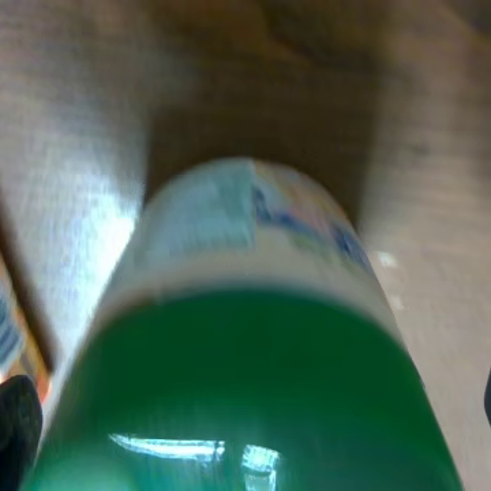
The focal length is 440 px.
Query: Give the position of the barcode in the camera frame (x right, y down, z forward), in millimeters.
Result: (-74, 28, 131)
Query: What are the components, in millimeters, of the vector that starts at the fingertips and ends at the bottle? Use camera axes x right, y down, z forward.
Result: (-1, -16, -36)
